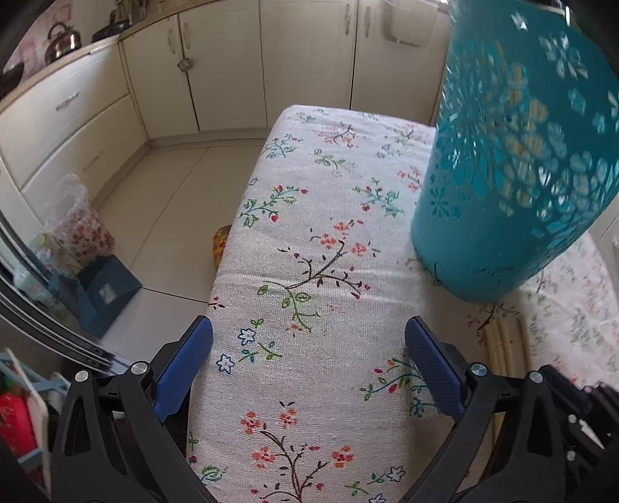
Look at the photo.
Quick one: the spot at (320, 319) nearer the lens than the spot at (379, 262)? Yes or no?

yes

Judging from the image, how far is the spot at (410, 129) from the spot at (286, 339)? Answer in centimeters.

30.1 cm

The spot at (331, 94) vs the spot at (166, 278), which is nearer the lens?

the spot at (166, 278)

